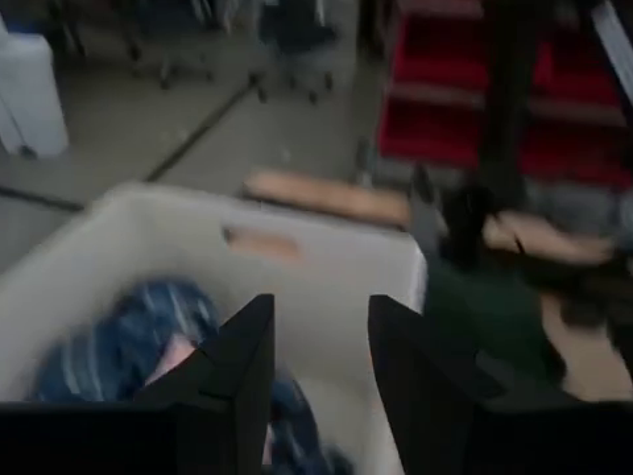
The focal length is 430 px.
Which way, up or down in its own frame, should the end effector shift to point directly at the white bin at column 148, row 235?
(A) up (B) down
B

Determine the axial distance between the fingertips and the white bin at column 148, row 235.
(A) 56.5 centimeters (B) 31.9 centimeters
B

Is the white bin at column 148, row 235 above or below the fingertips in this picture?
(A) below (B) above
B

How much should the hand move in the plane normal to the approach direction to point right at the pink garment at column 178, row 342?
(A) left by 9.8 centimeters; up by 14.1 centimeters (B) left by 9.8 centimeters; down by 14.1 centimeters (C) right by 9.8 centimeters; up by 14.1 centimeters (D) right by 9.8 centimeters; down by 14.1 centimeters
B

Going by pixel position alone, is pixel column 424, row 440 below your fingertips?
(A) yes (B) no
A

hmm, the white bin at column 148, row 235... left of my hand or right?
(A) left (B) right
A

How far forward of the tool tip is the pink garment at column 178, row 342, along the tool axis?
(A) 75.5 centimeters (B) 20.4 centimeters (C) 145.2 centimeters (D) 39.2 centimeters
B

